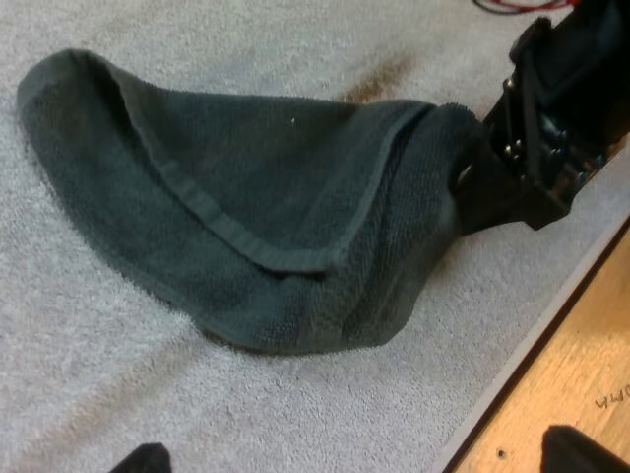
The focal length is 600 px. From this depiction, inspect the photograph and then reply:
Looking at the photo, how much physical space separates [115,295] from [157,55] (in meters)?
0.16

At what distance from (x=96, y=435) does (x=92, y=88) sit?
181mm

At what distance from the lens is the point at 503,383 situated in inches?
13.81

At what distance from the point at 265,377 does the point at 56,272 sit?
11.6 centimetres

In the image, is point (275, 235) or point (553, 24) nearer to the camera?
point (275, 235)

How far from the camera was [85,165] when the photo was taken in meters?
0.32

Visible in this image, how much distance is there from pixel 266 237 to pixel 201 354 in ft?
0.23

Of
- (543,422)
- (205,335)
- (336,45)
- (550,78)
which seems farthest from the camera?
(336,45)

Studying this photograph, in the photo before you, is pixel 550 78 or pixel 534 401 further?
pixel 534 401

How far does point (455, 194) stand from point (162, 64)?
0.20 m

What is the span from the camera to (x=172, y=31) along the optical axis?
38.2cm

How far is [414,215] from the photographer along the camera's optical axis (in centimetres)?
29.3

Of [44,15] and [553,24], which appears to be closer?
[44,15]

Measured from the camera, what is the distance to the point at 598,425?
35.9 centimetres

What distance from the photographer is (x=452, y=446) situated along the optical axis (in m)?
0.33

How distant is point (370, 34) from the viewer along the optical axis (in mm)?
431

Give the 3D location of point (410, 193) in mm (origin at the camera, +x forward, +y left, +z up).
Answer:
(294, -41, 26)

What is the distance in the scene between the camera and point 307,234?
1.055ft

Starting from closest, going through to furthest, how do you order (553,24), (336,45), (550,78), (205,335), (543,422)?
1. (550,78)
2. (205,335)
3. (543,422)
4. (336,45)
5. (553,24)

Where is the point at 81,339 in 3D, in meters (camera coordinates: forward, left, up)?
(0.288, 0.117, -0.044)

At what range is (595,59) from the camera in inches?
9.71

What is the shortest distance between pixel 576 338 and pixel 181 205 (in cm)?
25.4

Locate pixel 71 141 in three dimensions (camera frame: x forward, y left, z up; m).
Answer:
(0.319, 0.135, 0.056)
